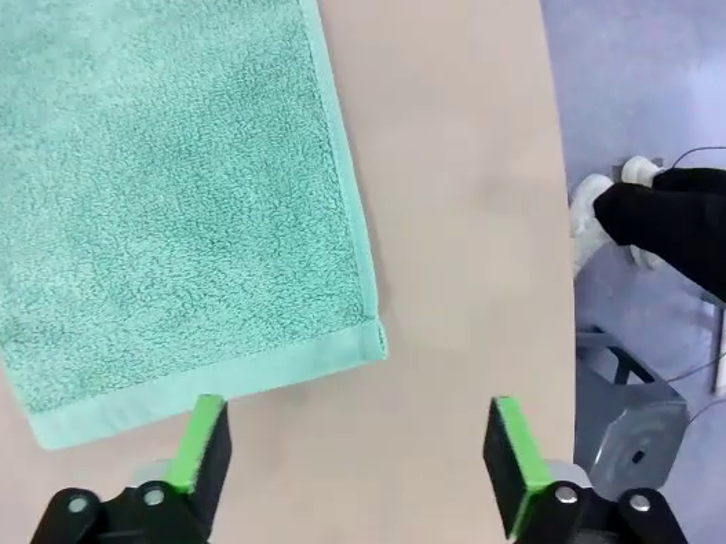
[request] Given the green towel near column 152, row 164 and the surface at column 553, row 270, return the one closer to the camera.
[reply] The green towel near column 152, row 164
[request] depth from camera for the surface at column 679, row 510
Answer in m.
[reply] 1.572 m
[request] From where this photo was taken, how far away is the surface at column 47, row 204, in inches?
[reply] 7.4 in
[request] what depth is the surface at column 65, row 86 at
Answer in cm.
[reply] 17.9 cm
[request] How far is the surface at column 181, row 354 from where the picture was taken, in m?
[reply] 0.214 m
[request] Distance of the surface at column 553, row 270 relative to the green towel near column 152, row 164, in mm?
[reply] 195 mm
